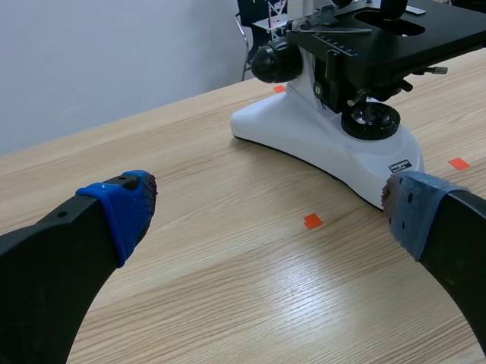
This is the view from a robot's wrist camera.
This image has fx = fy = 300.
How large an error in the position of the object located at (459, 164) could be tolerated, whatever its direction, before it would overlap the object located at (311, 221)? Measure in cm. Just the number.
19.6
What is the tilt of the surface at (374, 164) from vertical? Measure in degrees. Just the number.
68
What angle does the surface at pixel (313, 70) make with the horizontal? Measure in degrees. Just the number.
87
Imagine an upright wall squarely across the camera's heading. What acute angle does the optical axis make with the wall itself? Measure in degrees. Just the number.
46
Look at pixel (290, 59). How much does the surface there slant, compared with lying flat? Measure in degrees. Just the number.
75
